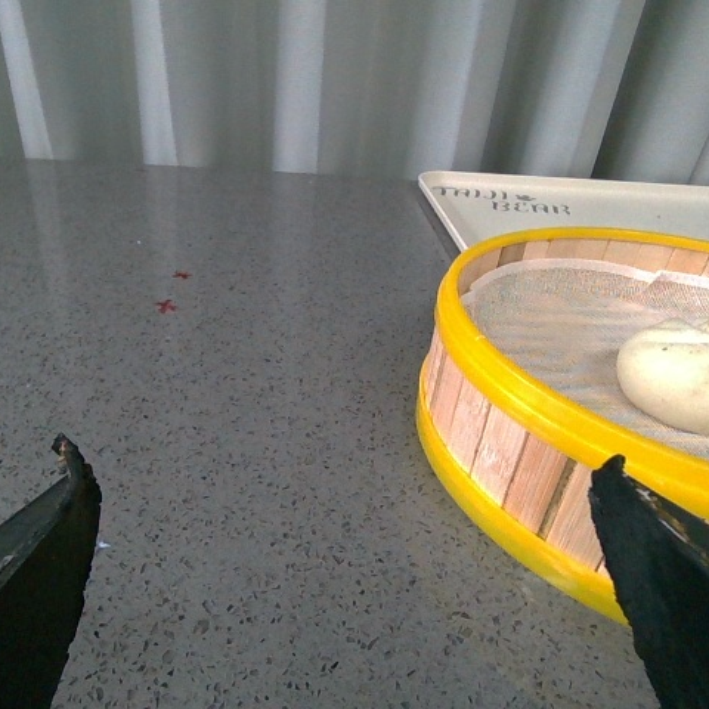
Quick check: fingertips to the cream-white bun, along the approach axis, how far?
Around 12.5 cm forward.
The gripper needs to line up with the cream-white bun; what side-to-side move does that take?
Looks like 15.5 cm right.
